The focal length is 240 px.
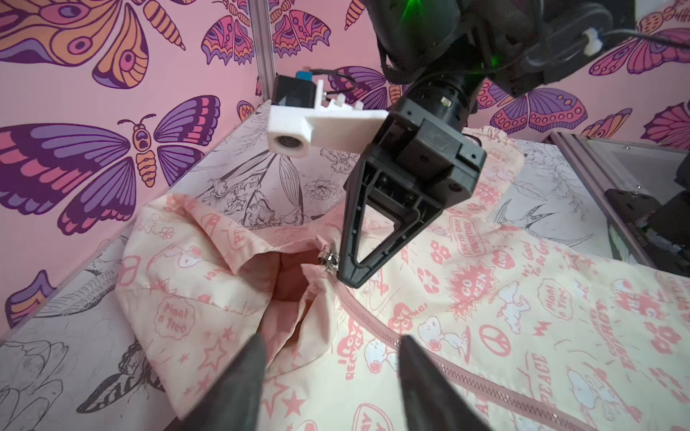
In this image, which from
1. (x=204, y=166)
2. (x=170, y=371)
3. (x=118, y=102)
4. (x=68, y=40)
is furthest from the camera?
(x=204, y=166)

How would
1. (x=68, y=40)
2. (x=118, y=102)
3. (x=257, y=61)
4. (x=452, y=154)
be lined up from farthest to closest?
(x=257, y=61), (x=118, y=102), (x=68, y=40), (x=452, y=154)

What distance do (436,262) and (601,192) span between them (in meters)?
0.39

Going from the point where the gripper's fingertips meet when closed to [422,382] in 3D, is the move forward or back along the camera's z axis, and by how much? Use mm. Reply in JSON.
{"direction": "back", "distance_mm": 21}

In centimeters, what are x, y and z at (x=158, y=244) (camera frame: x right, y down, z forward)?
(-19.9, 3.4, 27.2)

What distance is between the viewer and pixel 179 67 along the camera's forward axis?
414 millimetres

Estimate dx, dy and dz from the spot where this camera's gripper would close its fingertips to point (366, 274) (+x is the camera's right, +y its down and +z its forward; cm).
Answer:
(2.1, -1.0, 6.9)

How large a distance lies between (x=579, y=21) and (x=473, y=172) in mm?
112

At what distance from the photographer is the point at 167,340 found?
0.23 meters

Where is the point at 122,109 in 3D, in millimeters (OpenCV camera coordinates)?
(-298, -134, 338)

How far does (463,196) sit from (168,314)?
0.27 meters

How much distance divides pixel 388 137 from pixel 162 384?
0.29 m

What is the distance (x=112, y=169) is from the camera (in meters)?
0.34

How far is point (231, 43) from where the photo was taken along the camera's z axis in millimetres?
520

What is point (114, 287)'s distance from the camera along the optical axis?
0.28m

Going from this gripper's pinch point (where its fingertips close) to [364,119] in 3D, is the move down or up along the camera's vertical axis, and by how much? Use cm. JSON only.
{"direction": "up", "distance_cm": 11.1}

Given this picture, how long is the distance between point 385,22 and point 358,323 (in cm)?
25.7

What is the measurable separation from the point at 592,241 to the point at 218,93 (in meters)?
0.71

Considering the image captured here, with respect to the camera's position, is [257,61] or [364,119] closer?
[364,119]

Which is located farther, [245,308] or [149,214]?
[149,214]

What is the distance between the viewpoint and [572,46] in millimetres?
158

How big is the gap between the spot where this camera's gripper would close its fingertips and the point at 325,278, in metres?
0.08

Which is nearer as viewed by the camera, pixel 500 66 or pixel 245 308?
pixel 500 66

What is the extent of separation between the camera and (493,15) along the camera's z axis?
0.16 m

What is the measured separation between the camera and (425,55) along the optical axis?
178 millimetres

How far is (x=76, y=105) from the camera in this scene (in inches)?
11.39

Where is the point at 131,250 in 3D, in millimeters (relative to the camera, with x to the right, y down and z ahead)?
(-227, 41, 270)
